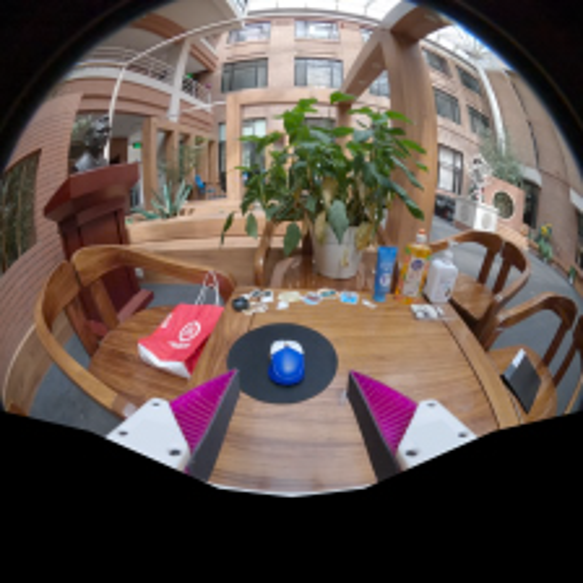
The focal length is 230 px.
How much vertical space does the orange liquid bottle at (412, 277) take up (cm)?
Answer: 16.7 cm.
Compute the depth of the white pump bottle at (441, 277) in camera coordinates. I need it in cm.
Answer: 55.9 cm.
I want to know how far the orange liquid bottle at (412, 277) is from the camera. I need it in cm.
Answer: 56.7 cm.
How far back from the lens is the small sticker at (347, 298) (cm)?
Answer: 63.5 cm.
